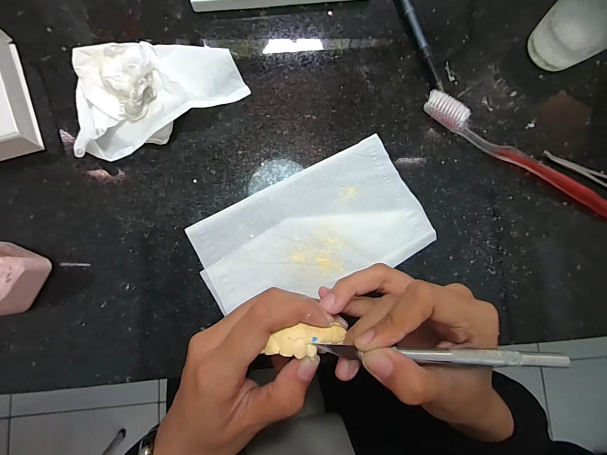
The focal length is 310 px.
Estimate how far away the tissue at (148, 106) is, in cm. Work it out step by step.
Opposite edges: (75, 94), (250, 94)
Physical span parallel to the image plane ≈ 12.9 cm
Span in pixels = 250 − 75 = 175 px
Distance from the camera = focal length × physical span / span in pixels = 310 × 12.9 / 175 = 22.9 cm
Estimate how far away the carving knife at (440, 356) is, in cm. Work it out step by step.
Opposite edges: (321, 352), (569, 361)
Physical span parallel to the image plane ≈ 13.6 cm
Span in pixels = √((569 − 321)² + (361 − 352)²) = 248 px
Distance from the camera = focal length × physical span / span in pixels = 310 × 13.6 / 248 = 17.0 cm
